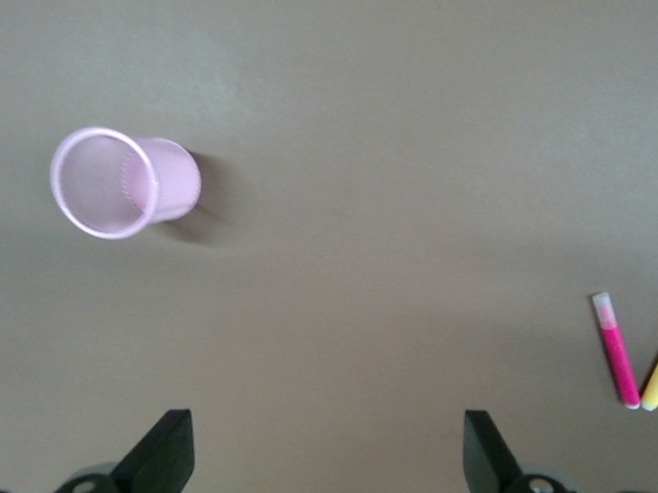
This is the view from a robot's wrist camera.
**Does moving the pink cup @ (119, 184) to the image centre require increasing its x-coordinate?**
Yes

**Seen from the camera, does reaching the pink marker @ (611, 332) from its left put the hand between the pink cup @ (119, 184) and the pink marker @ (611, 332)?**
Yes

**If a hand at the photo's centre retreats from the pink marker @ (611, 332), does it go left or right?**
Left

